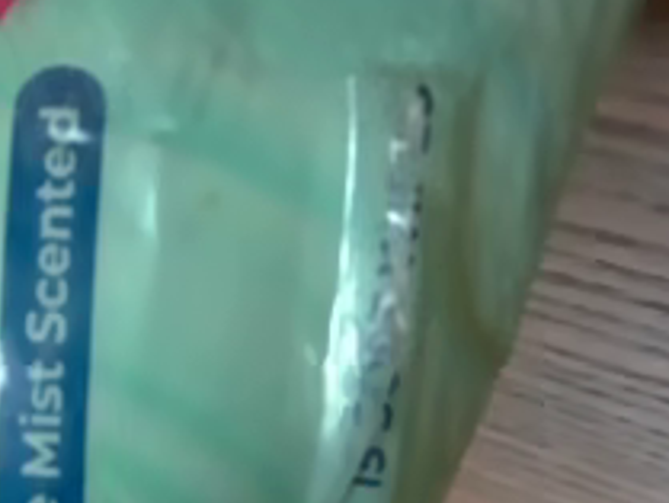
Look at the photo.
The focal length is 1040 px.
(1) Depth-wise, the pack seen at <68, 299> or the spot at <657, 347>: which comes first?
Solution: The pack seen at <68, 299>.
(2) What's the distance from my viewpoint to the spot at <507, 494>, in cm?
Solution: 18.7 centimetres.
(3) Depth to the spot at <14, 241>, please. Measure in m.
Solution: 0.055 metres.
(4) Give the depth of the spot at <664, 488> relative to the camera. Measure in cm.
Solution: 17.3 centimetres.
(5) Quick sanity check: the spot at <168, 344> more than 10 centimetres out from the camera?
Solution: No.
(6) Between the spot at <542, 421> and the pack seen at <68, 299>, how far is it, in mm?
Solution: 134 millimetres.
